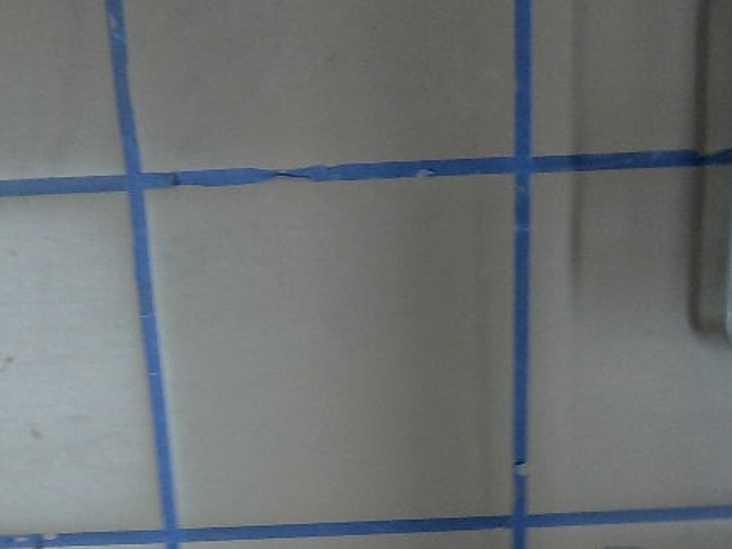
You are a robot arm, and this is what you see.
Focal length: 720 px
Query: Depth estimate for the spot at (289, 447), please.
Result: 477mm
Query: Looking at this photo, what's the depth of the spot at (428, 426)?
Result: 481mm
Query: What distance separates the spot at (449, 512) from the camera?
Result: 492mm
Query: How far are the spot at (98, 176) and the spot at (583, 87) from each other?
Result: 299mm
Query: How far from the camera would you say the spot at (583, 87) is?
Result: 448mm
Query: Depth reading at the spot at (465, 94)?
Result: 444mm
